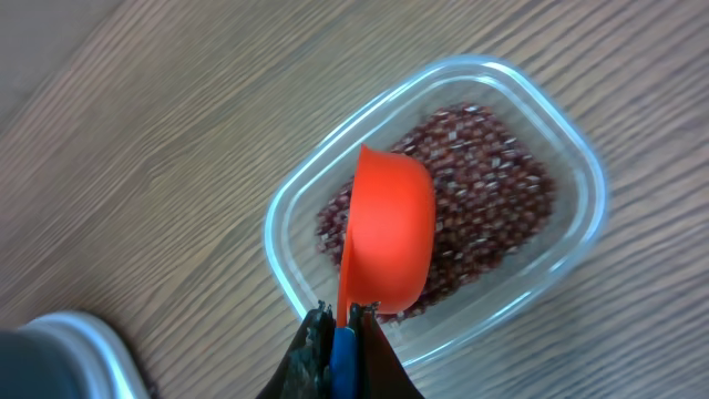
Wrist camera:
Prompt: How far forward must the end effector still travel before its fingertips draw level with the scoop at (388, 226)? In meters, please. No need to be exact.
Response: The forward distance from the fingertips along the tool axis to the scoop at (388, 226) is 0.03 meters.

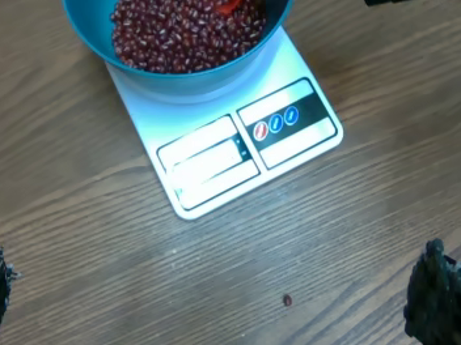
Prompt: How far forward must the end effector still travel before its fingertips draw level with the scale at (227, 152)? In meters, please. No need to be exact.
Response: The forward distance from the fingertips along the tool axis to the scale at (227, 152) is 0.23 meters.

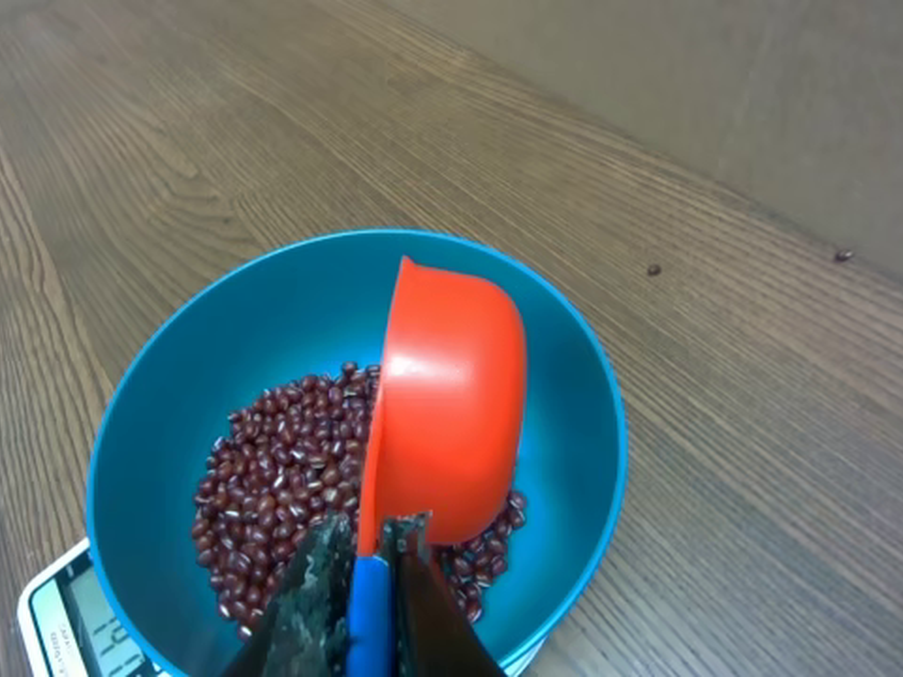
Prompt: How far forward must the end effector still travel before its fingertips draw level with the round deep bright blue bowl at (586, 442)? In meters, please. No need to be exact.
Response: The forward distance from the fingertips along the tool axis to the round deep bright blue bowl at (586, 442) is 0.09 meters.

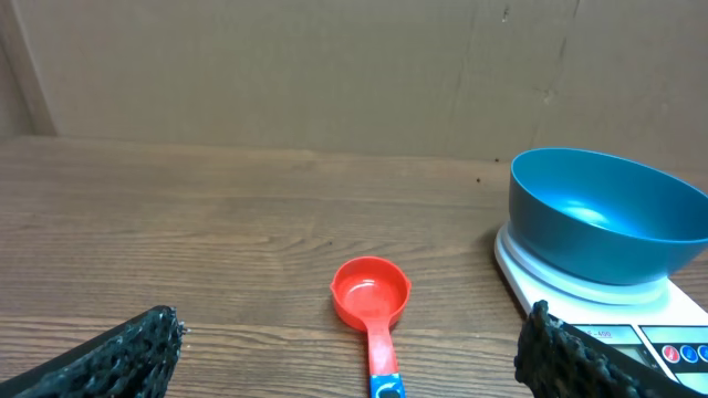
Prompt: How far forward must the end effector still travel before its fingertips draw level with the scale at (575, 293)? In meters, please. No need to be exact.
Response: The forward distance from the fingertips along the tool axis to the scale at (575, 293) is 0.17 meters.

